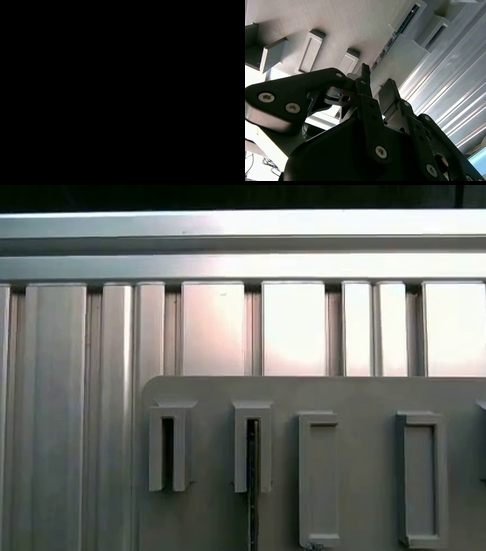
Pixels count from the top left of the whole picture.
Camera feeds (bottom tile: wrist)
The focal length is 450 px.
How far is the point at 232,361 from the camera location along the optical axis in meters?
0.217

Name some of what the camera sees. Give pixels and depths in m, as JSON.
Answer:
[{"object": "grey holder", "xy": [359, 468], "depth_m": 0.209}, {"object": "table", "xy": [35, 436], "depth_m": 0.212}]

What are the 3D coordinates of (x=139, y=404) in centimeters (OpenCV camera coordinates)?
(-5.0, 1.8, 21.4)

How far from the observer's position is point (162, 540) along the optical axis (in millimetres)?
206

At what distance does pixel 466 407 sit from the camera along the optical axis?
8.38 inches

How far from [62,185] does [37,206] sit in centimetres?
8.2

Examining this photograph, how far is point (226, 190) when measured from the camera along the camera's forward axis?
106.2 cm

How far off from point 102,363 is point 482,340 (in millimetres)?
187

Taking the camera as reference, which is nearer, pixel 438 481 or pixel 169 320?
pixel 438 481

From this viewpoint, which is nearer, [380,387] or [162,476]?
[162,476]

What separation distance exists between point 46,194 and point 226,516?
43.13 inches

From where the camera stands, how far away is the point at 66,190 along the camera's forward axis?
106.3 centimetres

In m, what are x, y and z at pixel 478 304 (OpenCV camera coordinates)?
(0.116, -0.031, 0.223)

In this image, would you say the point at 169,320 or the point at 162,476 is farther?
the point at 169,320

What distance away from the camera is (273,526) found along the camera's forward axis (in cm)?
20.6

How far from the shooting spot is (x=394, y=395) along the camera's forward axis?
21.2 cm

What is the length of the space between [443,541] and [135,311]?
178 mm

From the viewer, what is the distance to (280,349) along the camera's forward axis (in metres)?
0.218
